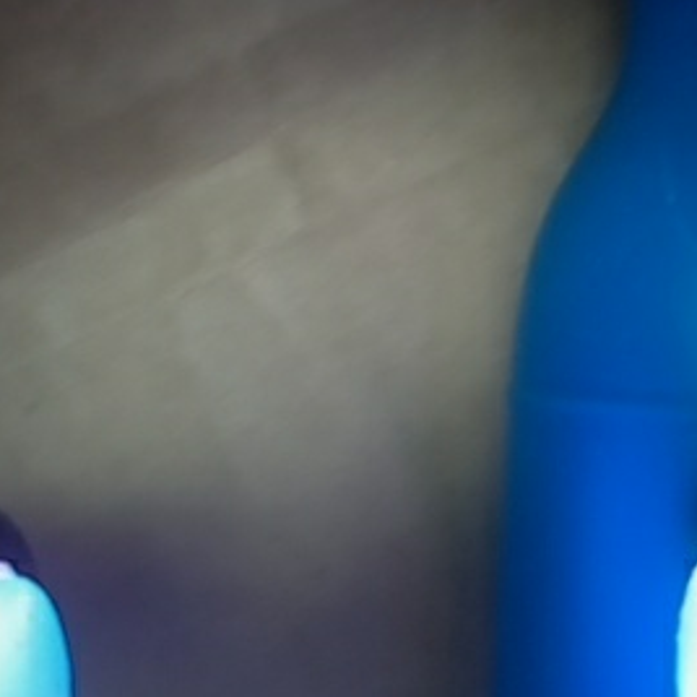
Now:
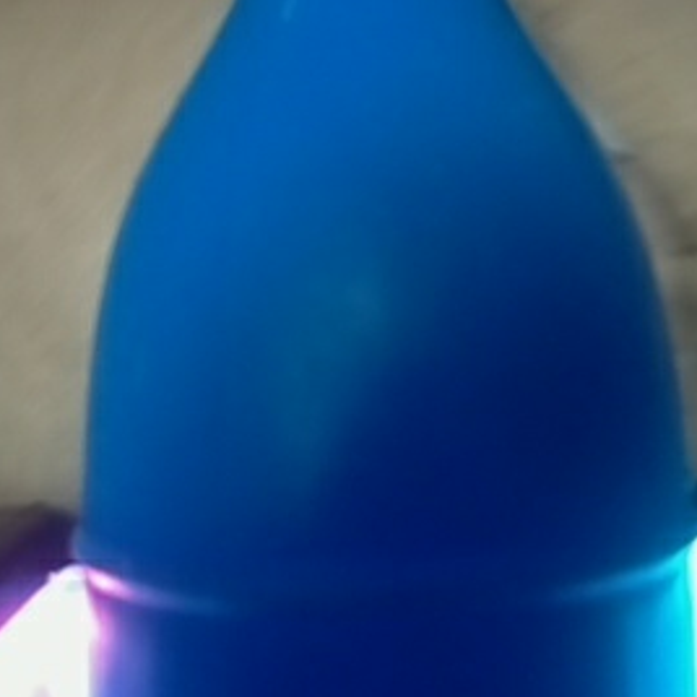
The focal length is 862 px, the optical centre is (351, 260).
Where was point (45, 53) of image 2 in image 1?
[375, 302]
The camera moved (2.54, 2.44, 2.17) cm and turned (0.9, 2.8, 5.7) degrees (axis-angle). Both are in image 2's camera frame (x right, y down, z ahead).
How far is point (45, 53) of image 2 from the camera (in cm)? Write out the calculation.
Same point in image 1: (375, 302)
Lens distortion: small
With the camera's turn undone = (375, 302) rotated by (-0.9, -2.8, -5.7) degrees = (338, 315)
Shift in x = 338 - 45 = 293 px
Pixels from centre = 338 - 351 = -13 px
Depth = (focal length * move right - pixels from centre * move ahead) / shift = (862 * 2.54 - (-13) * 2.17) / 293 = (2189.48 - (-28.21)) / 293 = 2217.69 / 293 = 7.6 cm
